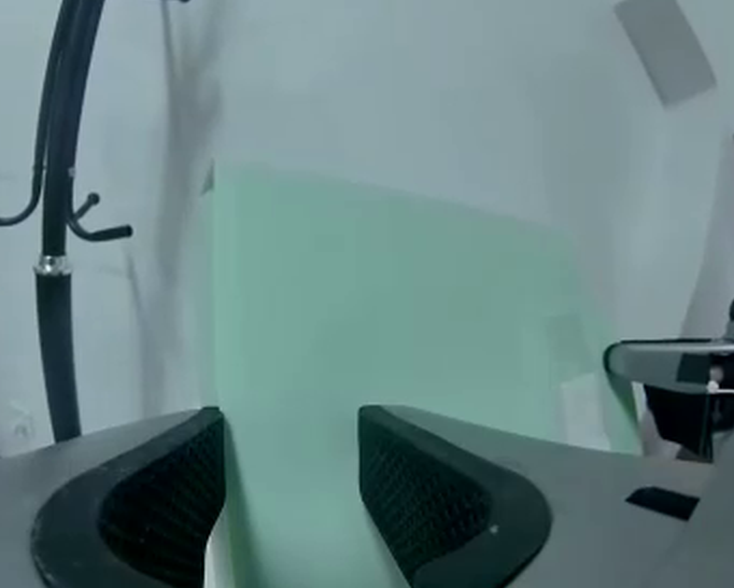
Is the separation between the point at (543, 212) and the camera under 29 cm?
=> no
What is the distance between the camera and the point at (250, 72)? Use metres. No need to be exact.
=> approx. 0.44 m
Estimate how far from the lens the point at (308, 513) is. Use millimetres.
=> approx. 96 mm
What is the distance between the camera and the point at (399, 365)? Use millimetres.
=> approx. 121 mm
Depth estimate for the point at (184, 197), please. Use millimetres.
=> approx. 484 mm
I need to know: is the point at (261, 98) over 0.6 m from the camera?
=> no
